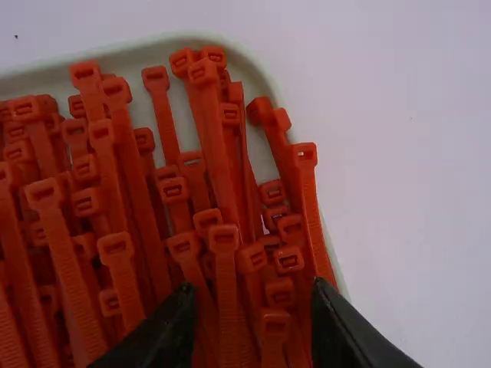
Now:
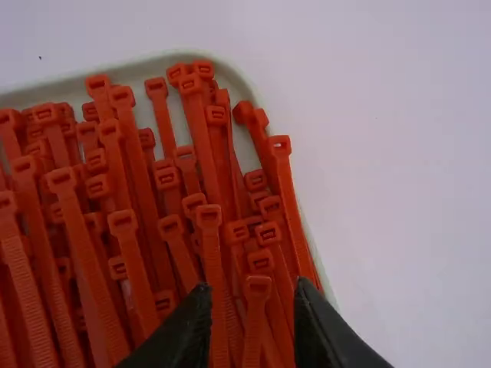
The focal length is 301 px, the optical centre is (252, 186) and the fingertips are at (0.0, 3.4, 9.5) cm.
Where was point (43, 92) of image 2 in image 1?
[20, 81]
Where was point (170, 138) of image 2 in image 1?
[173, 140]
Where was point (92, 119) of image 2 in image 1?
[80, 115]
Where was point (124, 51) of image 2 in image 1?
[117, 32]
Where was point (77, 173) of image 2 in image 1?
[63, 184]
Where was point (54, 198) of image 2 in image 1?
[36, 216]
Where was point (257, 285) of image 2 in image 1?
[274, 324]
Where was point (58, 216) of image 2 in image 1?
[40, 238]
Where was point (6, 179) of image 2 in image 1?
out of view
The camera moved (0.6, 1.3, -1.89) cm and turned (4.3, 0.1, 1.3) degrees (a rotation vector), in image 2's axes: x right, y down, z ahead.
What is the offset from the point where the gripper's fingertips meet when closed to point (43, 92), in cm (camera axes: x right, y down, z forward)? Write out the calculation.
Match in image 1: (20, 81)
Lens distortion: small
Corrected for the turn = (20, 81) rotated by (-4.3, -0.1, -1.3) degrees = (22, 111)
Shift in x = 22 − 43 = -21 px
Pixels from centre = 22 − 252 = -230 px
Depth = (focal length × move right − pixels from centre × move ahead) ÷ shift = (301 × 0.6 − (-230) × (-1.89)) ÷ (-21) = (180.6 − 434.7) ÷ (-21) = -254.1 ÷ (-21) = 12.1 cm
Right of the camera ≈ -8.5 cm
Down from the camera ≈ -3.9 cm
Offset = (right, down, depth) − fingertips = (-8.5, -3.9, 12.1) − (0.0, 3.4, 9.5) = (-8.5, -7.3, 2.6) cm
Would closing now pinch that exact spot? no
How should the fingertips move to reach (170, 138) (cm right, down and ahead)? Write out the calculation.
Match in image 1: (173, 140)
Lens distortion: small
Corrected for the turn = (173, 140) rotated by (-4.3, -0.1, -1.3) degrees = (172, 165)
Shift in y = 165 − 138 = 27 px
Pixels from centre = 165 − 186 = -21 px
Depth = (focal length × move down − pixels from centre × move ahead) ÷ shift = (301 × 1.3 − (-21) × (-1.89)) ÷ 27 = (391.3 − 39.69) ÷ 27 = 351.61 ÷ 27 = 13.0 cm
Right of the camera = (x − centre x) × depth ÷ focal length = (170 − 252) × 13.0 ÷ 301 = -3.5 cm
Down from the camera = (y − centre y) × depth ÷ focal length = (138 − 186) × 13.0 ÷ 301 = -2.1 cm
Offset = (right, down, depth) − fingertips = (-3.5, -2.1, 13.0) − (0.0, 3.4, 9.5) = (-3.5, -5.5, 3.5) cm
Would closing now pinch that exact spot? no
